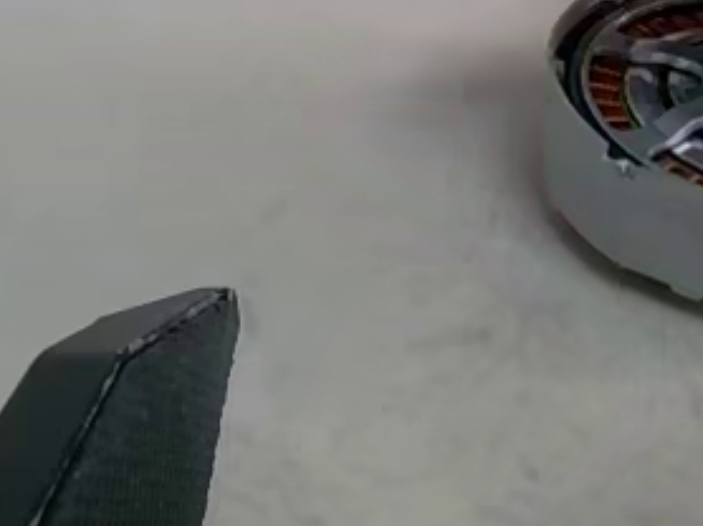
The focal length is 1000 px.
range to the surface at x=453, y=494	143 mm
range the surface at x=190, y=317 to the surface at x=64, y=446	24 mm
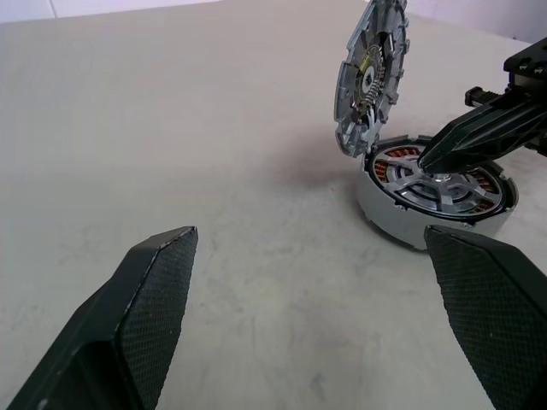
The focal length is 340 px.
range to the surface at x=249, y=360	148 mm
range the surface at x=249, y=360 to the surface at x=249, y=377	8 mm
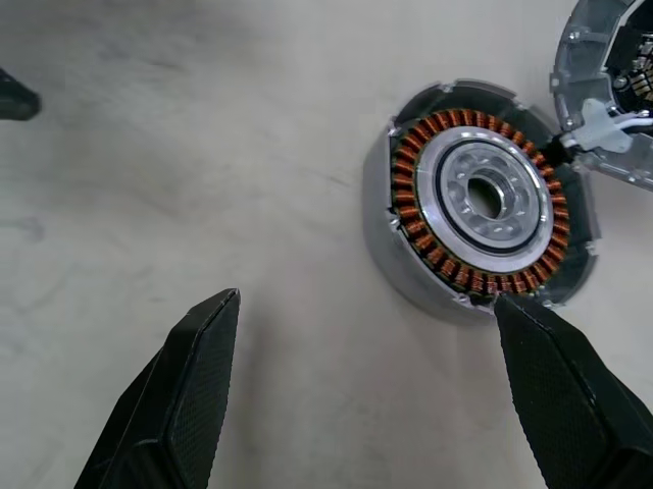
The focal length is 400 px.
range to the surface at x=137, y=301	125 mm
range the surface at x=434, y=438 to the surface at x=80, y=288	124 mm
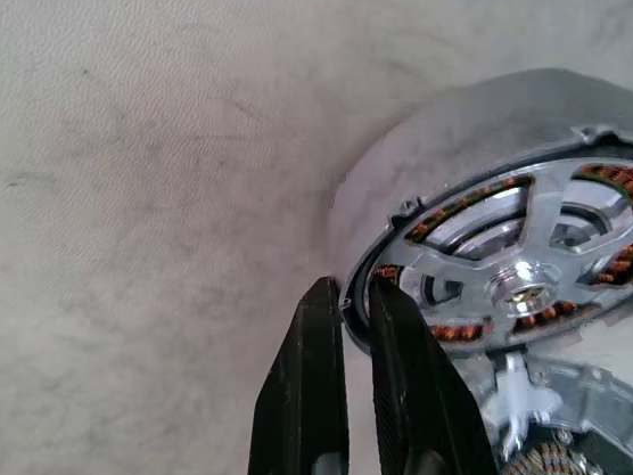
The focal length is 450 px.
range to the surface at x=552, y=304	121 mm
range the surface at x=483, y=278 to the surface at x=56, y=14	107 mm
